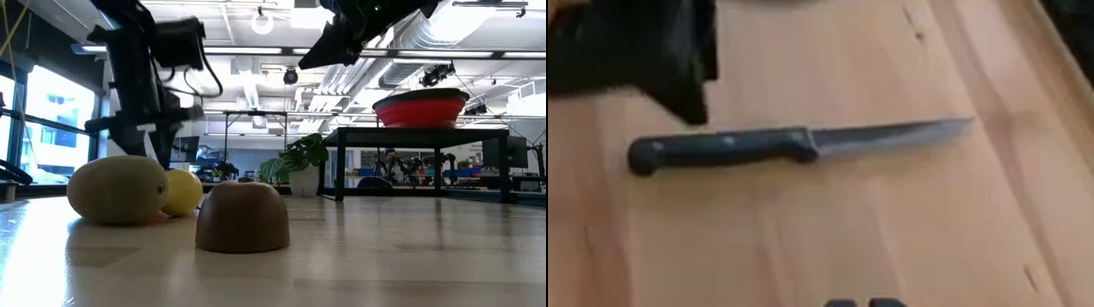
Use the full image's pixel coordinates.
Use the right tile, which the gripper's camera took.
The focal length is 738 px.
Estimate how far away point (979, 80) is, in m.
0.499
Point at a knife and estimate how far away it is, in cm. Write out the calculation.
Location: (794, 144)
Edge pixels: (628, 157), (961, 131)
Apparent size = √((961 - 628)² + (157 - 131)²) = 334 px
Real size ≈ 20.4 cm
Depth = focal length · real size / apparent size = 738 · 20.4 / 334 = 45.1 cm
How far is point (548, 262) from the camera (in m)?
0.359
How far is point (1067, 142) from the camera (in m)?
0.472
